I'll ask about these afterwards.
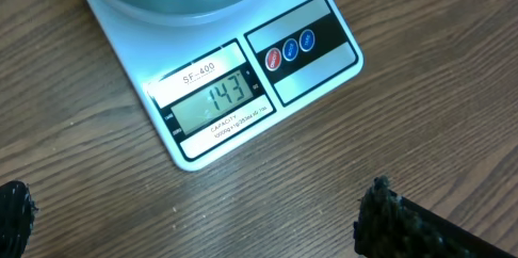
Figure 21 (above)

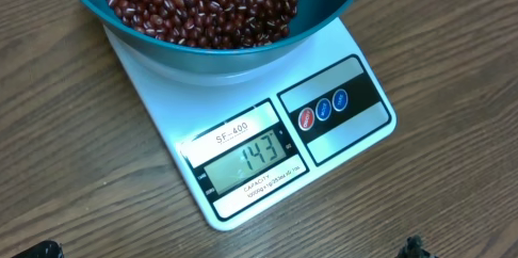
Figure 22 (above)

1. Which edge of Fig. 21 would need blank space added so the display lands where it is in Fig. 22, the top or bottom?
top
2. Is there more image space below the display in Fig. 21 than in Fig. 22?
yes
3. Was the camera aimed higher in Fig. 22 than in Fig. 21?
yes
